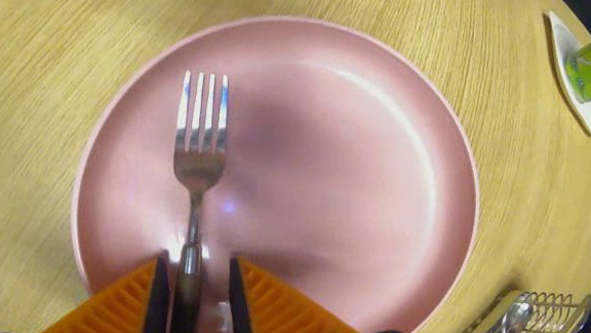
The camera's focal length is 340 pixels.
Let me know the depth of the surface at (183, 226).
Options: 0.095m | 0.153m | 0.400m | 0.247m
0.153m
Camera-to-pink plate located at (357, 177) range?
Options: 0.184m | 0.021m | 0.089m | 0.044m
0.184m
From the camera's viewpoint, is the surface at (287, 281) closer in than the surface at (259, 286)?
Options: Yes | No
No
checking depth order, the surface at (150, 112) or the surface at (447, 148) nearer the camera?
Options: the surface at (150, 112) | the surface at (447, 148)
the surface at (150, 112)
How far does the camera sit from the surface at (487, 76)?
Options: 0.237m | 0.483m | 0.983m
0.237m
The surface at (46, 275) is how far from the camera?
Options: 0.076m | 0.137m | 0.042m
0.137m
Measure the straight-line distance from the pink plate located at (357, 177) to the surface at (447, 148).
Options: 0.059m | 0.118m | 0.029m | 0.014m
0.059m
